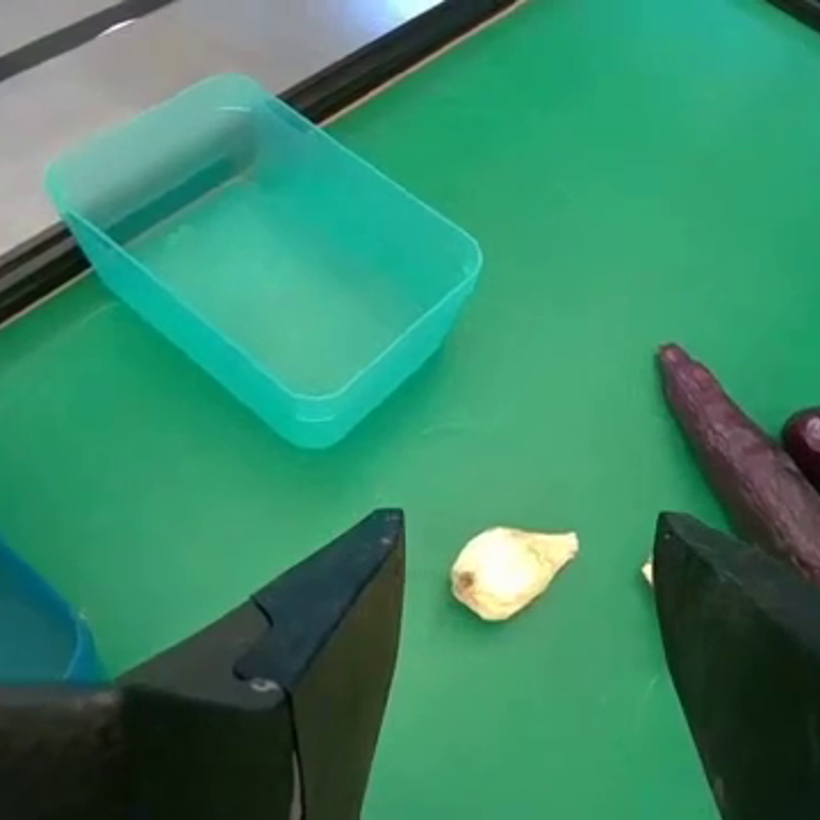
Any idea how wide the garlic bulb at pixel 509,568 is?
a) 2.2 cm
b) 4.7 cm
b)
Could you estimate how far the garlic bulb at pixel 509,568 is from the camera?
a) 31.5 cm
b) 16.5 cm
a)
